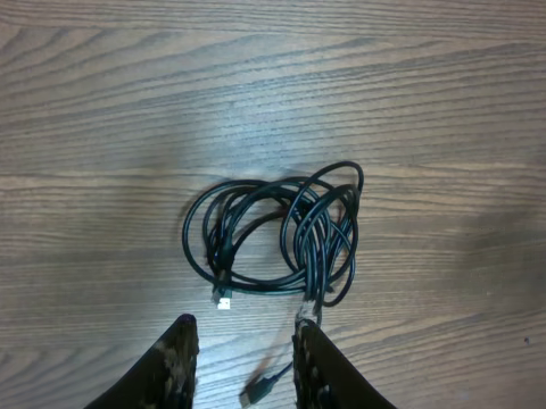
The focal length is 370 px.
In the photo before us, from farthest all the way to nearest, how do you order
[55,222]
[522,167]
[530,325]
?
[530,325] → [522,167] → [55,222]

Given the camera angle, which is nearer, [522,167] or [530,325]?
[522,167]

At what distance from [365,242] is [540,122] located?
226mm

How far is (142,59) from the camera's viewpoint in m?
0.31

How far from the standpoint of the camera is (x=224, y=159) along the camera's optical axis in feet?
1.11

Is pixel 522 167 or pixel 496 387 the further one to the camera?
pixel 496 387

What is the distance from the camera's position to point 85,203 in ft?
1.04

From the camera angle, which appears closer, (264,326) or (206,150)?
(206,150)

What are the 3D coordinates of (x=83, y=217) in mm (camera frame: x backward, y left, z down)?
(-319, 169, 12)

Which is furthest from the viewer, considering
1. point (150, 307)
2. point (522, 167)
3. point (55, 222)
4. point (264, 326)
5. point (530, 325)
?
point (530, 325)

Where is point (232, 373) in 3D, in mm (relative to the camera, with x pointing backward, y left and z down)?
(-366, 41, 169)

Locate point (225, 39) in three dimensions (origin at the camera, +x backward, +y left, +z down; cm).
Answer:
(-32.6, 4.2, -14.7)

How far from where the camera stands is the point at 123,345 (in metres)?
0.34

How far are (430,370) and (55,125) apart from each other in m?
0.45

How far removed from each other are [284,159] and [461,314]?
0.26 m

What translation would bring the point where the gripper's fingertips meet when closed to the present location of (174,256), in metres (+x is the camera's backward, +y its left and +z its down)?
(-0.245, 0.085, 0.014)

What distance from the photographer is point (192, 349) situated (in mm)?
89

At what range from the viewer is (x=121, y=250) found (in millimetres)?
329

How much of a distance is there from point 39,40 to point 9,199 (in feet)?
0.45

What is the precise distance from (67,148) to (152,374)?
0.30 meters

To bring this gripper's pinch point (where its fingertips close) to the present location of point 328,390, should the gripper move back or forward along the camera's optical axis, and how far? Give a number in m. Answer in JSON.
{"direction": "back", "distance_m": 0.033}

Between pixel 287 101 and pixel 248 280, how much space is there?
17.2 centimetres

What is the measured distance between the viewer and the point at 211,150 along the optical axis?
335 millimetres

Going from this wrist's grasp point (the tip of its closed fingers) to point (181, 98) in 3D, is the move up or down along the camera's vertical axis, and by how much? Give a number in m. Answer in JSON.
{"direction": "up", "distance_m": 0.128}

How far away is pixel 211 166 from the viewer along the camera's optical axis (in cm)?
33.7

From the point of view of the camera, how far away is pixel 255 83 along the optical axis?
13.21 inches

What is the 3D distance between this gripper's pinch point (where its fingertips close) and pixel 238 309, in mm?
274
